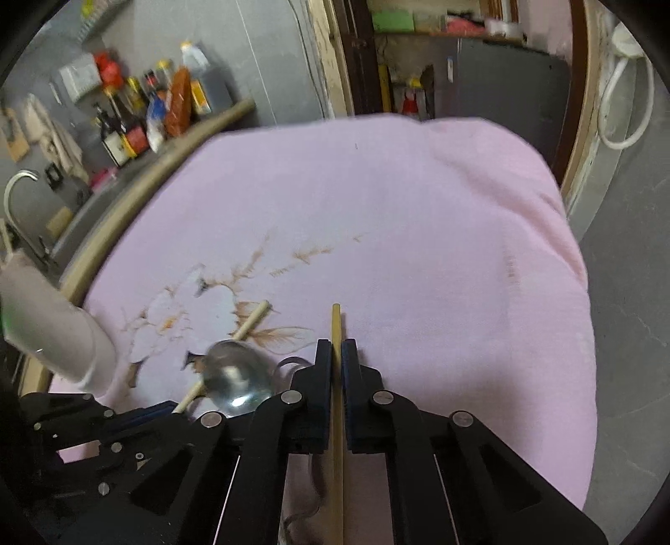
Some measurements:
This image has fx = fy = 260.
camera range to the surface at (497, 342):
0.11 m
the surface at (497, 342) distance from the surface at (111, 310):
0.32 m
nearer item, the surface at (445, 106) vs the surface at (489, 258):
The surface at (489, 258)
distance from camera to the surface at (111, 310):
0.19 m
